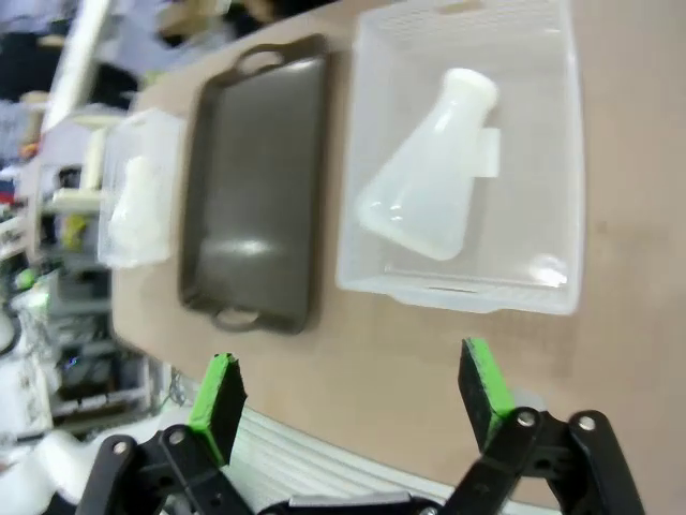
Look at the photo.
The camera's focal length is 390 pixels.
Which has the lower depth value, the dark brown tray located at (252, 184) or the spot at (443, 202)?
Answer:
the spot at (443, 202)
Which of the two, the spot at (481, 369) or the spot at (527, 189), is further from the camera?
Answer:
the spot at (527, 189)
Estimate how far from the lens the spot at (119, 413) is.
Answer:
about 235.4cm
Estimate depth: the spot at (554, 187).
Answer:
about 31.5cm
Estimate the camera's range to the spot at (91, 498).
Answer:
about 7.5cm
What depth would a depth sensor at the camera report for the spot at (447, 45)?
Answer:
about 37.0cm
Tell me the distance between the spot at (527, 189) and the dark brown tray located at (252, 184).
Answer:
about 37.0cm
